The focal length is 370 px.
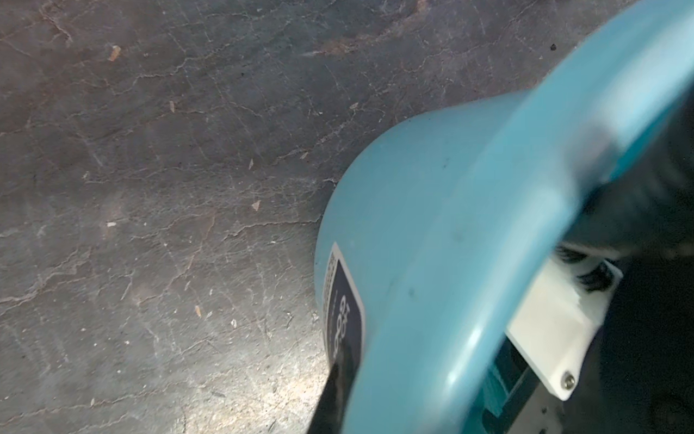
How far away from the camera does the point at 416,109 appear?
260mm

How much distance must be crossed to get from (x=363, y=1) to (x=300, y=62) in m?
0.063

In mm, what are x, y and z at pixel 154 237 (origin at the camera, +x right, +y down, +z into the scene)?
(-110, 10, 222)

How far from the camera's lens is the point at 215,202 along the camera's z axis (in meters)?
0.229

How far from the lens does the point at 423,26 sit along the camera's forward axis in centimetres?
25.8

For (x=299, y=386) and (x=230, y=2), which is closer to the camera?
(x=230, y=2)

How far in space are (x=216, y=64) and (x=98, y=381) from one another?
18.1 cm

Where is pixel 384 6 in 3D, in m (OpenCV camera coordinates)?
(0.027, -0.143, 0.250)

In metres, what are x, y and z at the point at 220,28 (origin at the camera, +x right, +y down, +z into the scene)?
(-0.078, -0.110, 0.224)

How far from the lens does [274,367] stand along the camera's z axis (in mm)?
242

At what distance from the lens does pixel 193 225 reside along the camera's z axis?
0.227 meters

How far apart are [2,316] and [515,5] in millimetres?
386

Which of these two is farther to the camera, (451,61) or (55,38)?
(451,61)

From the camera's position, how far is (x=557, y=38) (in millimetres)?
290

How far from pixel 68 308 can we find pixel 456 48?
0.292 meters

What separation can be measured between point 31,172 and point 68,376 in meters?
0.104

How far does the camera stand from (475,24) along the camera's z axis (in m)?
0.269

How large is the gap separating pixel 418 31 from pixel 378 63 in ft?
0.135

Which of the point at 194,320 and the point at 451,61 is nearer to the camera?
the point at 194,320

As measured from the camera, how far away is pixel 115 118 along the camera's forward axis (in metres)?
0.213

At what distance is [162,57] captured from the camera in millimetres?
217
